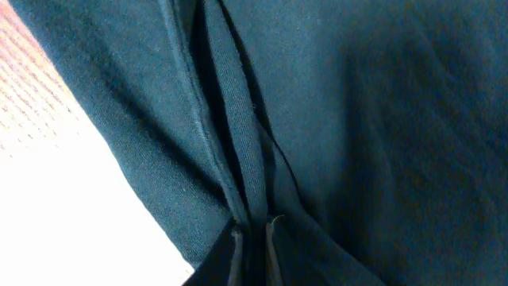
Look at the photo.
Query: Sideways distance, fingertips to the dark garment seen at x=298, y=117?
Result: 20 mm to the right
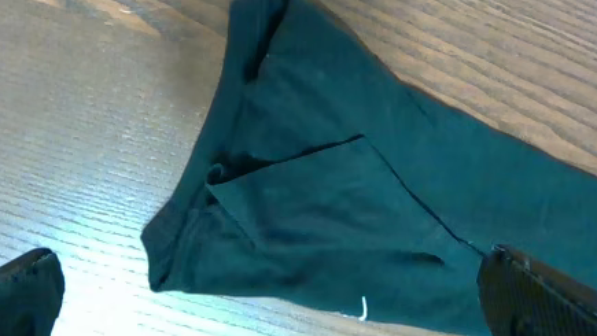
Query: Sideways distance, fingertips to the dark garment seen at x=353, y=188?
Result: 53 mm to the right
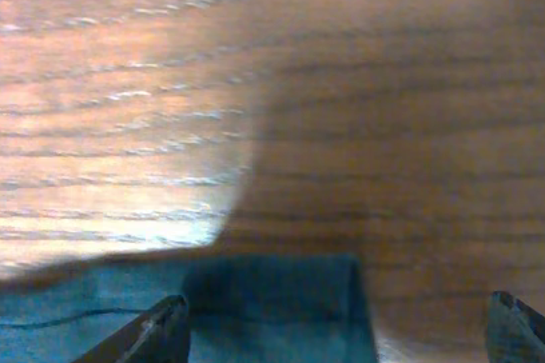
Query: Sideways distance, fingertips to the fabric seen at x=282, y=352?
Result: 12 mm to the left
